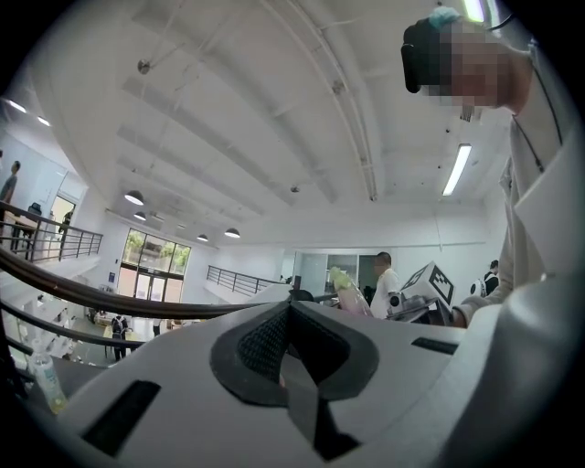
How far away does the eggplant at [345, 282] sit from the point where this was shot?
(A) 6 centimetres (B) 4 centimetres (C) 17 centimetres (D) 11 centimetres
C
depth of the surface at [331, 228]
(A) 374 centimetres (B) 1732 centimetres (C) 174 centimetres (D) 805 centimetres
A
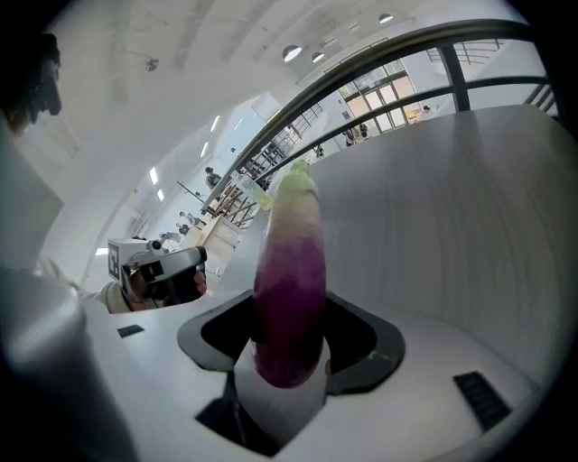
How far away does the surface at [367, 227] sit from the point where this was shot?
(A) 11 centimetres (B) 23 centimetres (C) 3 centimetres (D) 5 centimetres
B
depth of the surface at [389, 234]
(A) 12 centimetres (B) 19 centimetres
B
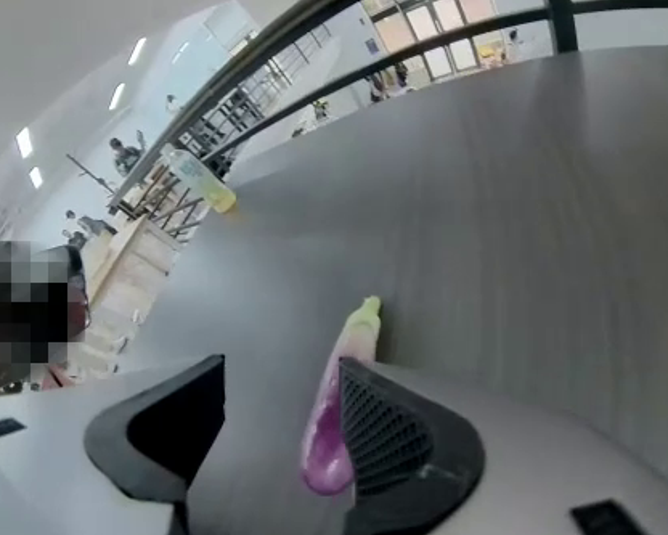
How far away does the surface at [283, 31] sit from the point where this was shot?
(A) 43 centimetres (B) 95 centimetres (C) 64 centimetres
A
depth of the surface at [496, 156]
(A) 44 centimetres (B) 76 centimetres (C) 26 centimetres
C
